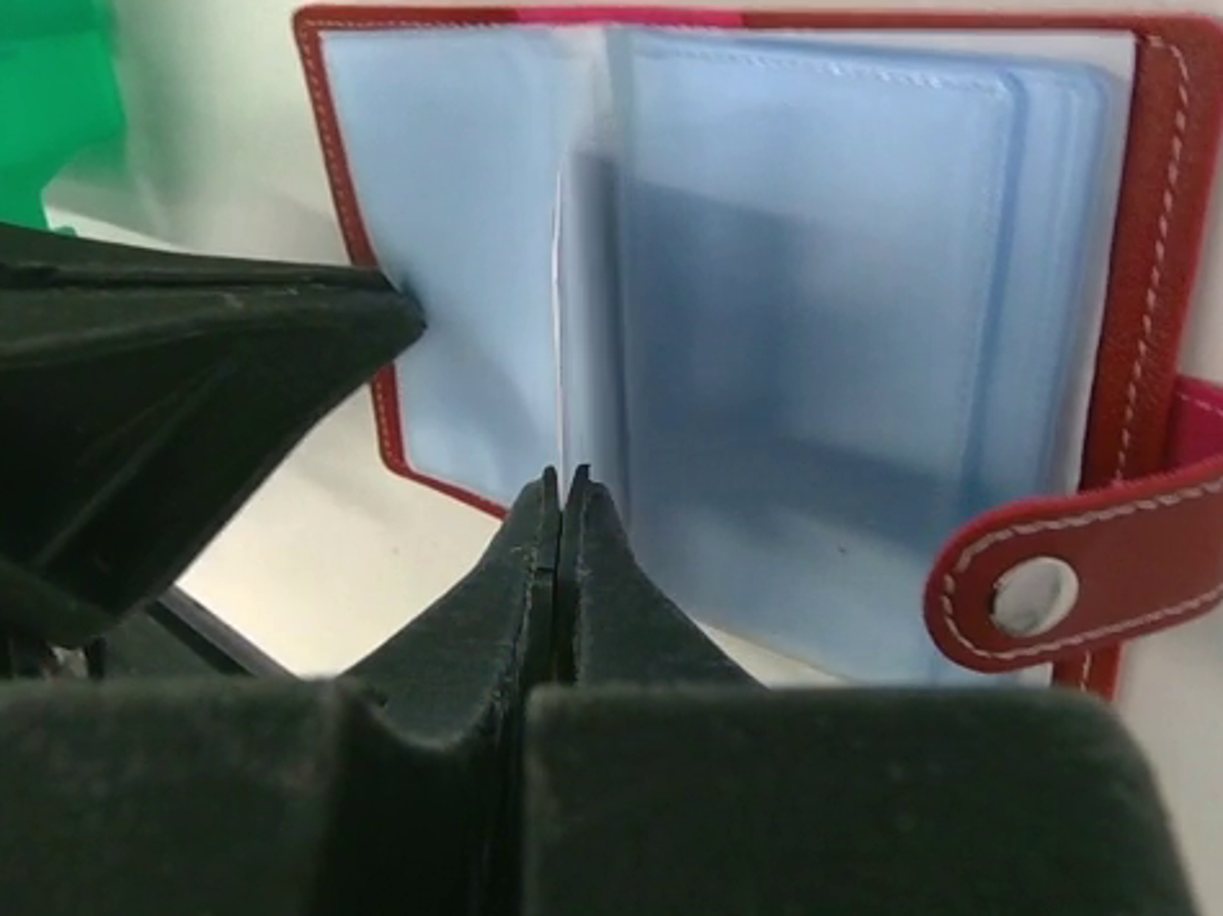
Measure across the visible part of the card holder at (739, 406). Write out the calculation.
True size ≈ 10.1 cm
Opposite edges: (773, 641), (782, 14)
Size in the image = √((782 - 773)² + (641 - 14)²) = 627 px
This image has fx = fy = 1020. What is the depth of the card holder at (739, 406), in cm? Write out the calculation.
Depth = focal length × true size / size in the image = 1020 × 10.1 / 627 = 16.4 cm
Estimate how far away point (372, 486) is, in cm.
25.1
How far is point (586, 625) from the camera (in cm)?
9.1
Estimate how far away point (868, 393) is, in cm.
14.3
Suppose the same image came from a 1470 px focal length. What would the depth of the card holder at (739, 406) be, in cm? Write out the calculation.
Depth = focal length × true size / size in the image = 1470 × 10.1 / 627 = 23.7 cm
